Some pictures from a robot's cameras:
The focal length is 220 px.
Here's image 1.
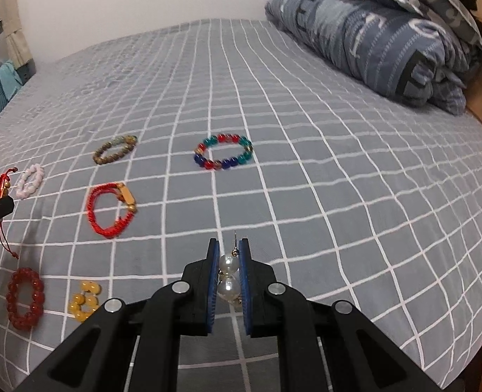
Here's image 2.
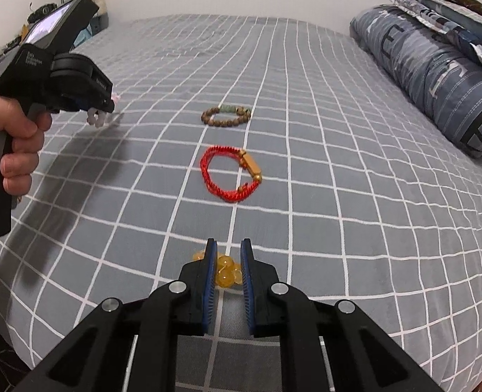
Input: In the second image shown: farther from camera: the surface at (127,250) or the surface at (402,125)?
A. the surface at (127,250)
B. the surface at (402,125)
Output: B. the surface at (402,125)
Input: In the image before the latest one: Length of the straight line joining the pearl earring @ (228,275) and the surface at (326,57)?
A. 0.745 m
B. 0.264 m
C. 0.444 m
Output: A. 0.745 m
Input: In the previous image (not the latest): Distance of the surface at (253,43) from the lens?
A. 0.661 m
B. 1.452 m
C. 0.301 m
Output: A. 0.661 m
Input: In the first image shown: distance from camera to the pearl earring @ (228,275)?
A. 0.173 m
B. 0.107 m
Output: B. 0.107 m
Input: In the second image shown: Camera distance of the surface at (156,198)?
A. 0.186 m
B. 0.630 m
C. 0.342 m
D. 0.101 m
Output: A. 0.186 m
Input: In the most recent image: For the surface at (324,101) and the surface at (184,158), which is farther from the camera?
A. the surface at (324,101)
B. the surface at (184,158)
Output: A. the surface at (324,101)
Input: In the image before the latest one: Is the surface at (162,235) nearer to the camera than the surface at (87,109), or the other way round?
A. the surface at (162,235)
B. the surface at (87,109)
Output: A. the surface at (162,235)
